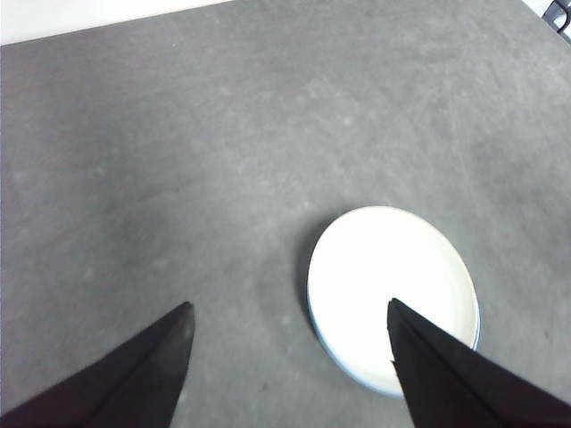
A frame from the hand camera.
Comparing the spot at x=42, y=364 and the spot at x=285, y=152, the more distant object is the spot at x=285, y=152.
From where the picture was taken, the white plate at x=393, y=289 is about 47.6 cm away.
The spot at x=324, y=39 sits 65.9 cm from the camera.
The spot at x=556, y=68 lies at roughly 76.3 cm from the camera.
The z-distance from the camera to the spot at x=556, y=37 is 81.5 cm.
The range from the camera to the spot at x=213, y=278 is 43.9 cm.
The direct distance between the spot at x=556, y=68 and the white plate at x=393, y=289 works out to 59.8 cm.
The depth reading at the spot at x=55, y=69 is 52.1 cm.
